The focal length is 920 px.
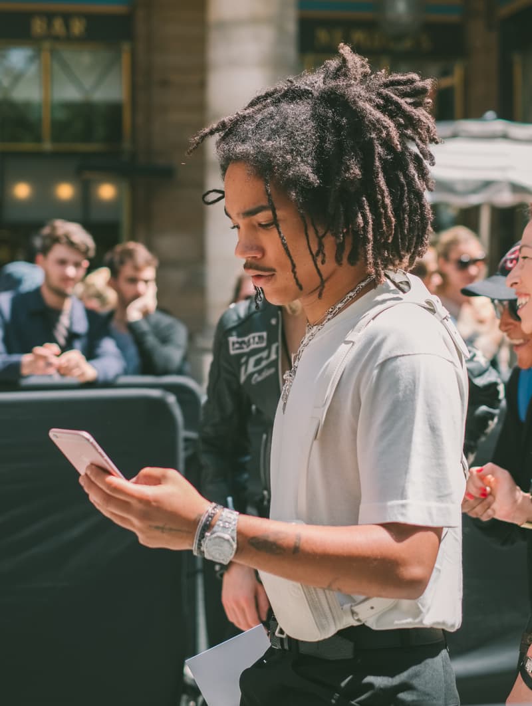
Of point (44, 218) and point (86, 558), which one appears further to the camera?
point (44, 218)

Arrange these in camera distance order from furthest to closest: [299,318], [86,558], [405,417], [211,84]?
[211,84]
[86,558]
[299,318]
[405,417]

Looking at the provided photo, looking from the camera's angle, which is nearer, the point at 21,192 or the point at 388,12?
the point at 388,12

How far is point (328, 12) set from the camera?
12.6m

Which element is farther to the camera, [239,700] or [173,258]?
[173,258]

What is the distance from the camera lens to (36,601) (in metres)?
3.74

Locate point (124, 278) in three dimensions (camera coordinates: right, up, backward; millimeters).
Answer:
(-940, 491, -6113)

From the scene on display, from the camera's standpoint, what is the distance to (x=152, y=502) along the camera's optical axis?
1.49 meters

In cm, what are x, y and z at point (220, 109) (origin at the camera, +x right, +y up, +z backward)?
(-43, 229, -867)

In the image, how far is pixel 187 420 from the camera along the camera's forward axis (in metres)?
4.54

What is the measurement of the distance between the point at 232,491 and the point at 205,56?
34.3ft

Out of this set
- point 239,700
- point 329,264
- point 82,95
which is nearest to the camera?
point 329,264

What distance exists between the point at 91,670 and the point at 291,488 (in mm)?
2466

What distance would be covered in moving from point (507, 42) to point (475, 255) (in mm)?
7790

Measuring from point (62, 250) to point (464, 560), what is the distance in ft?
9.64

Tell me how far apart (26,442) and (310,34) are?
10.1m

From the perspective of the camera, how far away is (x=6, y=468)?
12.2 feet

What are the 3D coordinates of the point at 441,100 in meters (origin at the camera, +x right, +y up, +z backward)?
(2.48, 3.58, -13.09)

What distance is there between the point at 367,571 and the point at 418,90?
99 cm

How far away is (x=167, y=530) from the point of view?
150cm

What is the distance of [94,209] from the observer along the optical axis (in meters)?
12.6

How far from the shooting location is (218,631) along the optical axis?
421 cm

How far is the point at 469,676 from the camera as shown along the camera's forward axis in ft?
13.0
